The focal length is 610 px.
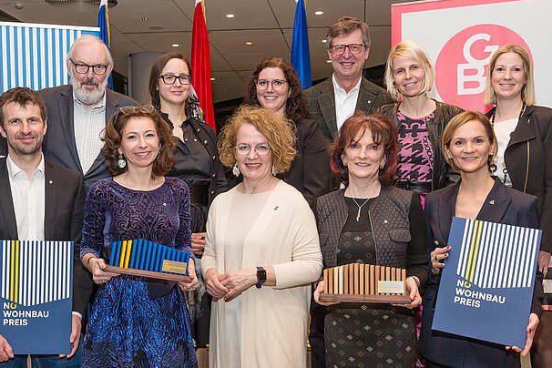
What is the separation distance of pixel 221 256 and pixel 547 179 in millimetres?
1694

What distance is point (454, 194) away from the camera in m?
2.66

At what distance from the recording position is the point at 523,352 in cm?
238

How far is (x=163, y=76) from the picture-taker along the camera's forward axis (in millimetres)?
3293

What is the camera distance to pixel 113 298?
98.1 inches

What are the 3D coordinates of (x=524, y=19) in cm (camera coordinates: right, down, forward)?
(168, -111, 425)

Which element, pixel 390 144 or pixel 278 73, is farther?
pixel 278 73

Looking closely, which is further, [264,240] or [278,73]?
[278,73]

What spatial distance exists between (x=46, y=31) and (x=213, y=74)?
411 inches

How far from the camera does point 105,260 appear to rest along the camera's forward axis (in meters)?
2.58

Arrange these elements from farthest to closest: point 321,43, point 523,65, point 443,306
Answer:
point 321,43, point 523,65, point 443,306

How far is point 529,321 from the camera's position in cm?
241

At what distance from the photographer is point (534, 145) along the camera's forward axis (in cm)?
312

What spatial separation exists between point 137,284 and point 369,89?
2.05 meters

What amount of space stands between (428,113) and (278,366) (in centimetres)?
157

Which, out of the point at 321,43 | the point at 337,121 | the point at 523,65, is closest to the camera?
the point at 523,65

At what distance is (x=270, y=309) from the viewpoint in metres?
2.65

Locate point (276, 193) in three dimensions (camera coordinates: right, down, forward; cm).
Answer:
(0, 4, 274)

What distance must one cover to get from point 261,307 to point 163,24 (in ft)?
27.5

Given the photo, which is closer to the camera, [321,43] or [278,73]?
[278,73]

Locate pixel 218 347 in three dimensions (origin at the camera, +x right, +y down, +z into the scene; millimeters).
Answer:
(-260, 735, 2717)

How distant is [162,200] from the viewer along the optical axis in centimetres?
260

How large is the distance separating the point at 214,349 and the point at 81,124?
4.81 feet
